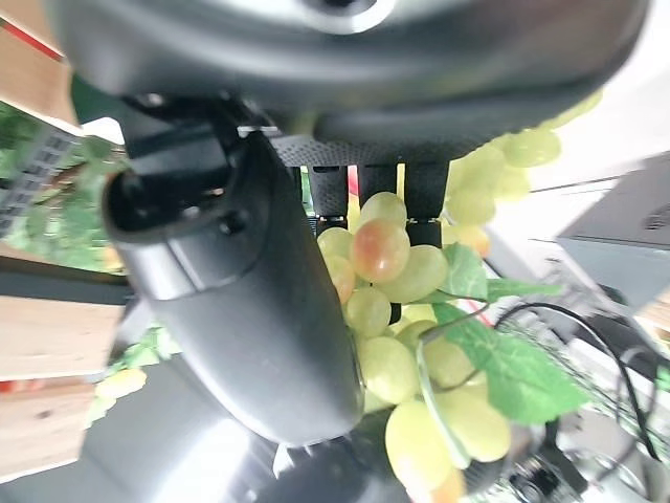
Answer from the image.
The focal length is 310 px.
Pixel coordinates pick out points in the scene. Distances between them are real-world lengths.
**What distance is there between point (354, 452) and point (370, 477)? Tell me briefly.**
About 0.5 inches.

**which one is more distant point (406, 439) or point (638, 453)
Answer in a sentence.**
Point (638, 453) is the farther one.

**Which is closest to the camera between point (428, 50) and point (538, 362)? Answer in a sentence.**
Point (428, 50) is closer to the camera.

**how far is point (308, 469) from point (406, 439) in real life
Tell me briefly.**
Just about 2.4 inches.

**Determine the distance from point (428, 50) to point (538, 362). Tell me briefly.**
5.4 inches

**How much distance separates the camera from point (370, 477)? Tell me briefly.**
Maybe 5.6 inches.

